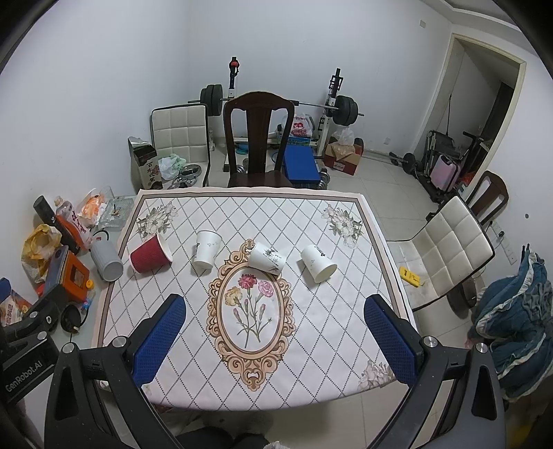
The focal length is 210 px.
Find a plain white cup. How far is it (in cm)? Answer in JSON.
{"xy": [318, 264], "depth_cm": 54.0}
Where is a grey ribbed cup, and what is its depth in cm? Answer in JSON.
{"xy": [106, 259], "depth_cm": 45.1}
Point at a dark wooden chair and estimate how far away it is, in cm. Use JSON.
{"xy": [258, 138], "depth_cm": 123.1}
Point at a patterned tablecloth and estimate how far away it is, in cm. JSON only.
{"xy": [311, 321], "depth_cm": 50.2}
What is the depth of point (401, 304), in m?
0.54
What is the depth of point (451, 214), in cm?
83.3
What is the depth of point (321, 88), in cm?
188.6
